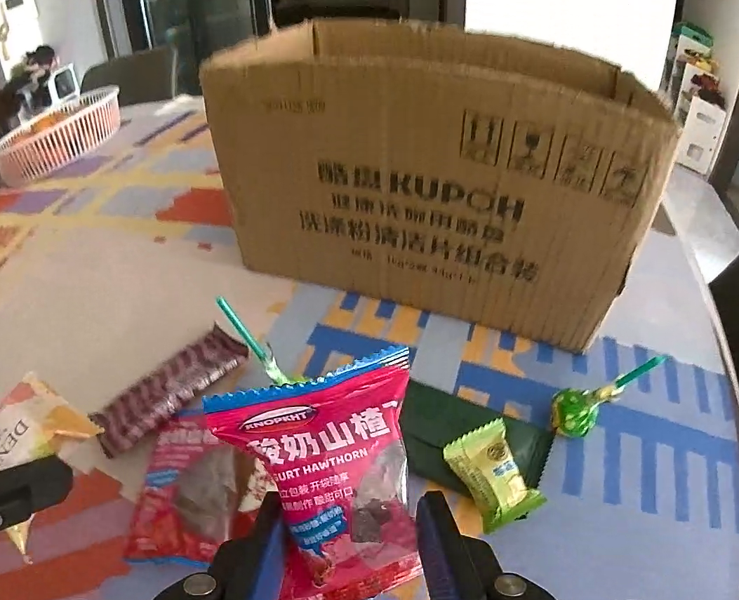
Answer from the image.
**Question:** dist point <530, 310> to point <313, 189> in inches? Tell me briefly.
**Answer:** Straight line: 5.3 inches.

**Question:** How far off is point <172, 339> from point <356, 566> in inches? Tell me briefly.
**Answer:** Roughly 8.2 inches.

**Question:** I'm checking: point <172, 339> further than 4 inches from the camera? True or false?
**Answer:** True.

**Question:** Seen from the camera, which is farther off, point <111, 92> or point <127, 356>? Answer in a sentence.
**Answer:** Point <111, 92> is more distant.

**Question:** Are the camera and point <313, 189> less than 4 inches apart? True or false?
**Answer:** False.

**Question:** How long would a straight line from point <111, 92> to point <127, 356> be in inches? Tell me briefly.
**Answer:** Approximately 22.3 inches.

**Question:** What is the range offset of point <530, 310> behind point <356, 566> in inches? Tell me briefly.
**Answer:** Something like 5.6 inches.

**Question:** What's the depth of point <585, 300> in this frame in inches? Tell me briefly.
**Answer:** 8.3 inches.

